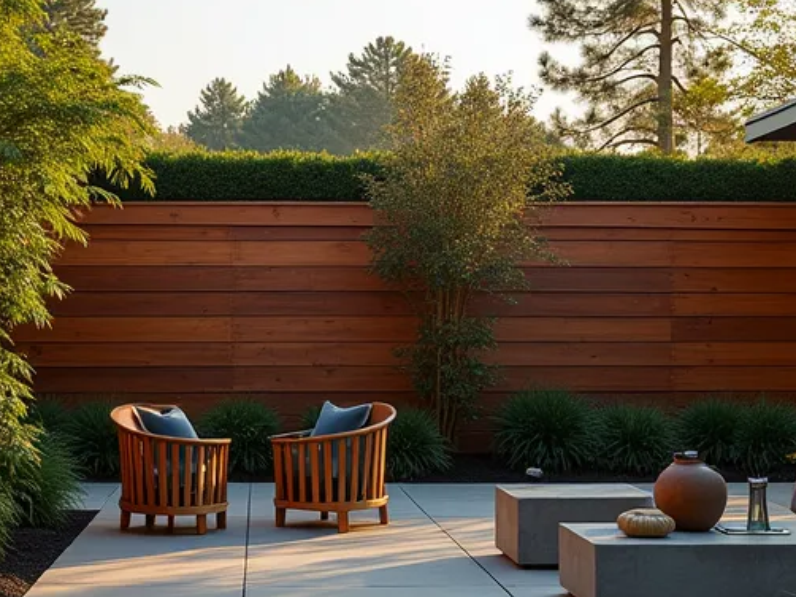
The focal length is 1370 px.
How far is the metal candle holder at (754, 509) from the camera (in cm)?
616.4
